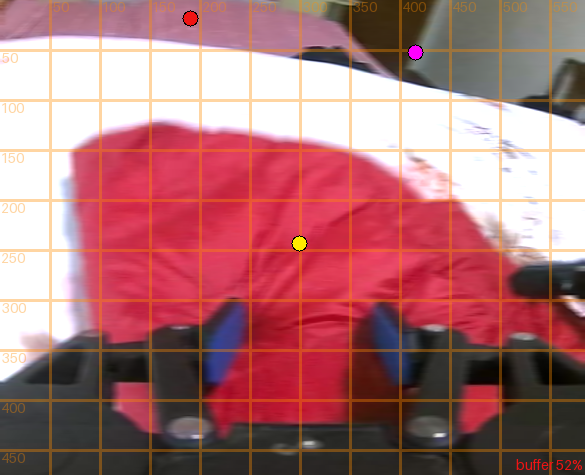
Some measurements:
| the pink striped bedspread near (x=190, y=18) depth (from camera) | 54 inches |
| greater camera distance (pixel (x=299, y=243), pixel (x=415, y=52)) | Pixel (x=415, y=52) |
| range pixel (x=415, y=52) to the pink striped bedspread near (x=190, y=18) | 101 inches |
